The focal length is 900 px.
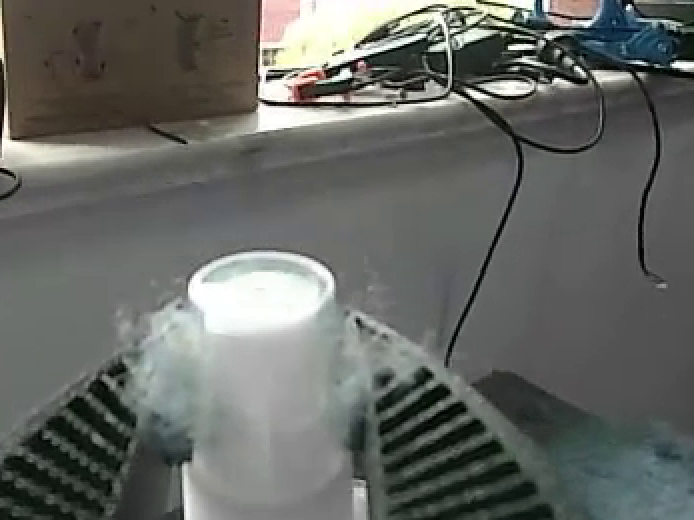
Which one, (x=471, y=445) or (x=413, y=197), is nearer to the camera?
(x=471, y=445)

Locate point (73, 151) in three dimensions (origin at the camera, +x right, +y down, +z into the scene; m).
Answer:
(-0.155, -0.062, 0.497)

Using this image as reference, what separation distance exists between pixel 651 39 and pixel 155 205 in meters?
0.521

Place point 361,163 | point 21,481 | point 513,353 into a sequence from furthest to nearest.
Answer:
point 513,353
point 361,163
point 21,481

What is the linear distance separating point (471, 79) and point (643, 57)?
0.669 ft

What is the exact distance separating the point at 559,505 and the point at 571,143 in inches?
29.55

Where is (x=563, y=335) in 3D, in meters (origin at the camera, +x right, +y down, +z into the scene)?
(0.207, 0.072, 0.916)

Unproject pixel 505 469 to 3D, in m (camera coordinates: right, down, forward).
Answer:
(0.017, 0.022, 0.100)

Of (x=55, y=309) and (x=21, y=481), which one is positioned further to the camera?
(x=55, y=309)

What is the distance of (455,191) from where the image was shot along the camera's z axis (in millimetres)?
747

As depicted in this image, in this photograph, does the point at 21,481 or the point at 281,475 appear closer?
the point at 21,481

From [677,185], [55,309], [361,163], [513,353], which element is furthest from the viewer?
[677,185]

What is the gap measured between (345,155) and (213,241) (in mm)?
119

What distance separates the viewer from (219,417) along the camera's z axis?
4.68 inches

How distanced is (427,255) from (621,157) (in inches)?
10.35

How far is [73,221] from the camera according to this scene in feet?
1.700

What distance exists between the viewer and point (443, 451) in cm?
10.4

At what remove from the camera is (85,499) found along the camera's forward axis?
9.7cm

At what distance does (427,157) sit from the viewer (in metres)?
0.710

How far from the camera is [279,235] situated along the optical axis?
63.2cm

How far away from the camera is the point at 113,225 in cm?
53.7

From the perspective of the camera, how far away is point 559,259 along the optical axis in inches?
34.43

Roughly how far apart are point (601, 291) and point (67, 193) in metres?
0.614
